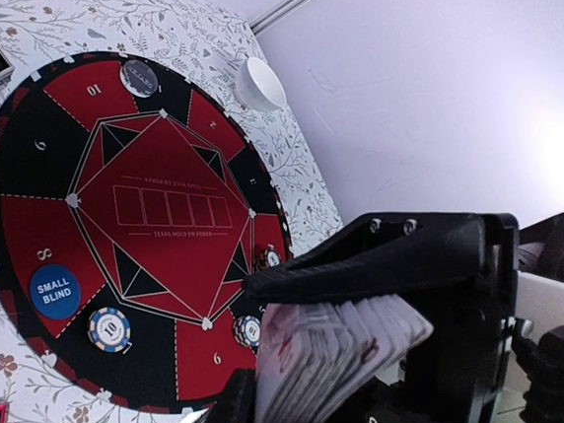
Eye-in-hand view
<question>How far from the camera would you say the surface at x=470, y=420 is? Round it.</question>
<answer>Approximately 0.10 m</answer>
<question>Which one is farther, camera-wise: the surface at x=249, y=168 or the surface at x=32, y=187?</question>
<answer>The surface at x=249, y=168</answer>
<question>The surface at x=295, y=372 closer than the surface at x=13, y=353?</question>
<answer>Yes</answer>
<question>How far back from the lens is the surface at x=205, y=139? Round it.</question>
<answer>Approximately 0.50 m</answer>
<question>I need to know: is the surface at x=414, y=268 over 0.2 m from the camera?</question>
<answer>No</answer>
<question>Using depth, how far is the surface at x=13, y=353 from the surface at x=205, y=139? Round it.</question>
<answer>Approximately 0.39 m</answer>
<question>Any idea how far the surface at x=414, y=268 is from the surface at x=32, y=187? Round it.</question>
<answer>Approximately 0.32 m</answer>
